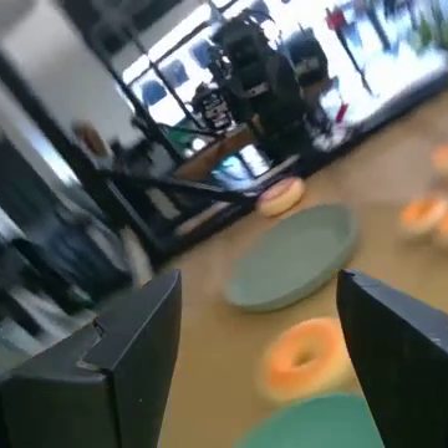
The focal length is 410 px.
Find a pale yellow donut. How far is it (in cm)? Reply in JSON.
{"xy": [279, 198], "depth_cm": 66.5}
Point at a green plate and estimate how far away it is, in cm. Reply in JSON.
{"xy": [299, 254], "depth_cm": 50.5}
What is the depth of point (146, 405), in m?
0.073
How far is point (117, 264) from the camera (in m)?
0.910
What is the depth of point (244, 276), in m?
0.533
